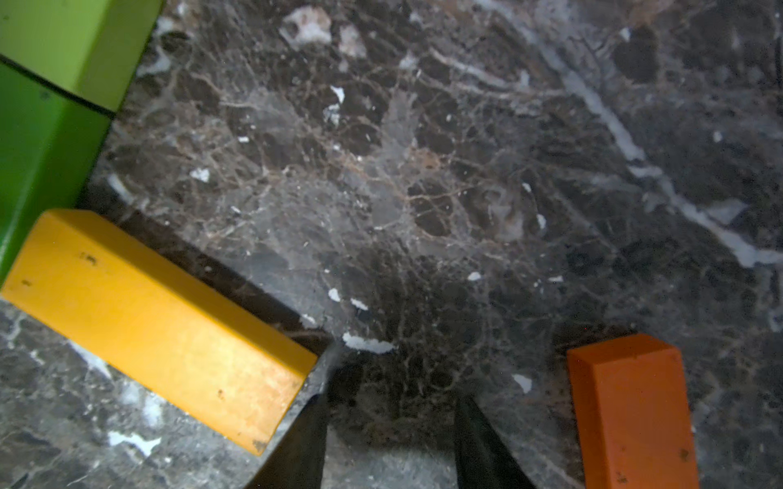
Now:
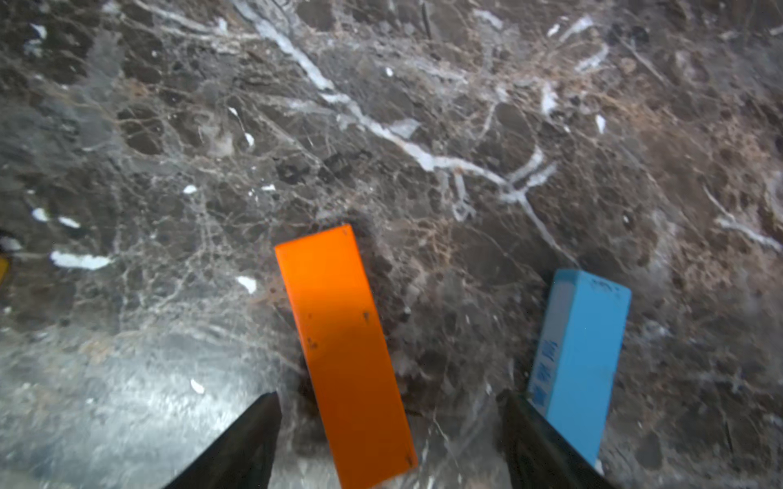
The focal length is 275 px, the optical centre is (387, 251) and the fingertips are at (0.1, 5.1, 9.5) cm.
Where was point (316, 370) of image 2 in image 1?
out of view
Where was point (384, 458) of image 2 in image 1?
out of view
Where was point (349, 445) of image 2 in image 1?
out of view
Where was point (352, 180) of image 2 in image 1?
[650, 275]
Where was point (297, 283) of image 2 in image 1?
[612, 409]
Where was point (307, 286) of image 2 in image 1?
[623, 414]
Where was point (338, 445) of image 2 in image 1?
out of view
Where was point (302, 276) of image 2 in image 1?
[618, 402]
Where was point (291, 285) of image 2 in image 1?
[605, 411]
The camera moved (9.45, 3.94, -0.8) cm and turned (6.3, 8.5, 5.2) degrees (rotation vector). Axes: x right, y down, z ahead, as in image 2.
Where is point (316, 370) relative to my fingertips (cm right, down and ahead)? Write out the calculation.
Match in image 1: out of view, so can't triangulate
Depth ≈ 9.9 cm
Right of the camera ≈ -2.6 cm
Down from the camera ≈ 4.0 cm
Offset = (right, down, depth) − fingertips = (-2.6, 4.0, 9.9) − (0.1, 5.1, 9.5) = (-2.7, -1.1, 0.4) cm
Between the fingers? maybe
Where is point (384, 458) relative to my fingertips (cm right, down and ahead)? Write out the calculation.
Match in image 1: out of view, so can't triangulate
Depth ≈ 10.2 cm
Right of the camera ≈ -0.1 cm
Down from the camera ≈ 7.2 cm
Offset = (right, down, depth) − fingertips = (-0.1, 7.2, 10.2) − (0.1, 5.1, 9.5) = (-0.2, 2.1, 0.7) cm
Between the fingers? no
